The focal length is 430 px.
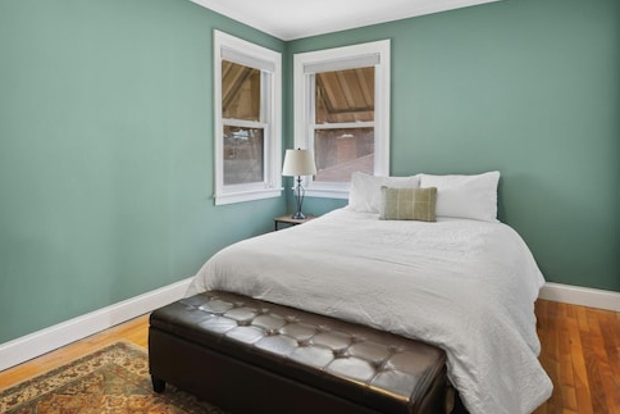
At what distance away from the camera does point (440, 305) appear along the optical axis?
5.57ft

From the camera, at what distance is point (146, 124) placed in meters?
2.97

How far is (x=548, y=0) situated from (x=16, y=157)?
150 inches

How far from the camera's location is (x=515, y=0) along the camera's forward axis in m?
3.45

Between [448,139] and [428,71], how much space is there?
628 millimetres

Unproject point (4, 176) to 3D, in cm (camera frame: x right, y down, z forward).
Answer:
(-163, -16, 214)

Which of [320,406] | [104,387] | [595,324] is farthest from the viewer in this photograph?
[595,324]

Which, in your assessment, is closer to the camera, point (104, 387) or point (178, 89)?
point (104, 387)

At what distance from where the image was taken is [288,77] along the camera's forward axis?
178 inches

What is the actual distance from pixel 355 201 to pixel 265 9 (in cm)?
184

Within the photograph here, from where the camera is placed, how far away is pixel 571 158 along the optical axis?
11.0 ft

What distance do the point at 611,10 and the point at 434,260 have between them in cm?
251

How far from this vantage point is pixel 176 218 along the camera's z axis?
3269 mm

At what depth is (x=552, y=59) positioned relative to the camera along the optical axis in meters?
3.36

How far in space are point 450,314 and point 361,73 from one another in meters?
3.11

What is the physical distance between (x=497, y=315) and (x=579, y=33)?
260cm

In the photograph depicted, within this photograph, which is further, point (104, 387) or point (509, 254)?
point (509, 254)

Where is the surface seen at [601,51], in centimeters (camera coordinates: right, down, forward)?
(206, -111, 322)

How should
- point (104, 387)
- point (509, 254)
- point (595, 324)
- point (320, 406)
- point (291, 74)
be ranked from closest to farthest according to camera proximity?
point (320, 406) < point (104, 387) < point (509, 254) < point (595, 324) < point (291, 74)

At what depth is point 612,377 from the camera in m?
2.34

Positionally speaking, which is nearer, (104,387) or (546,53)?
(104,387)

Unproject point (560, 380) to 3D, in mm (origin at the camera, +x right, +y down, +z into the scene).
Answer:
(1262, 876, 2309)

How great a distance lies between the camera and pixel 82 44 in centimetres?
250
